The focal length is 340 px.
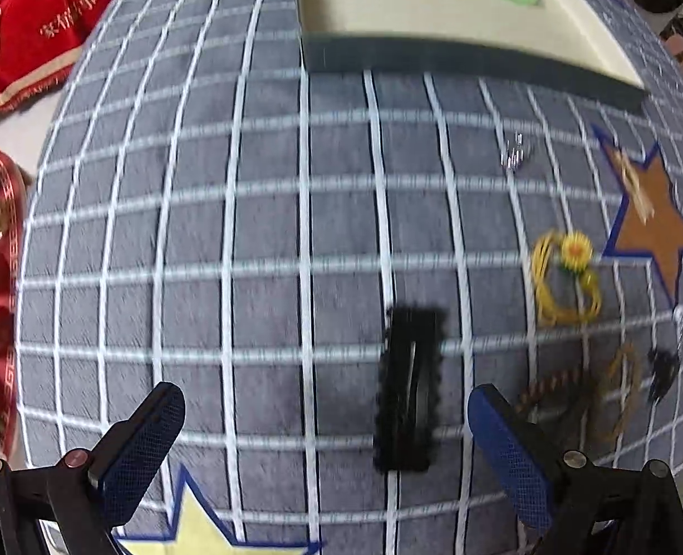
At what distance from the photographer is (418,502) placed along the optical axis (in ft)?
0.536

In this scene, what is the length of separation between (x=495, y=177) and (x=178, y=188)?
199 mm

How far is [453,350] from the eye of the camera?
0.180m

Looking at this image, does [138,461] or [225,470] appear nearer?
[138,461]

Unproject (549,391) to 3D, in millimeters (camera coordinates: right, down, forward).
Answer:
(129, 69, 175)

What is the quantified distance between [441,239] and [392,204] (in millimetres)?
34

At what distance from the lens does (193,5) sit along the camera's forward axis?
0.742 ft

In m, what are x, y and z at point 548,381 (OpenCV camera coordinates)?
(0.127, 0.062, 0.177)

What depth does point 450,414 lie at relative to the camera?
0.569 feet

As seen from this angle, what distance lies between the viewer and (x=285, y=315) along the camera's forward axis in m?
0.181

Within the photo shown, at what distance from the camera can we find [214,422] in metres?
0.169

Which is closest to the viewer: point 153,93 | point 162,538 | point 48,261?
point 162,538

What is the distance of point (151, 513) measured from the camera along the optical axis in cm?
15.4

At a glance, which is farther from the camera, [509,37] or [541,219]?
[509,37]

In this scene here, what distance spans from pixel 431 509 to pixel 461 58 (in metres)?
0.291

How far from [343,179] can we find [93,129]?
0.666 feet

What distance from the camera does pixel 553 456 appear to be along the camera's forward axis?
0.065 metres

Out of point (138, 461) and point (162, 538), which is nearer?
point (138, 461)

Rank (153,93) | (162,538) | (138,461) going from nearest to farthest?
(138,461), (162,538), (153,93)

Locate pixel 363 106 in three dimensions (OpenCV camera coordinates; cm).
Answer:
(1.5, -11.1, 20.4)

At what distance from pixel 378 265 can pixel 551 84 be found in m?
0.216

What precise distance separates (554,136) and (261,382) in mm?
263

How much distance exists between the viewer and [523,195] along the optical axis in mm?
197
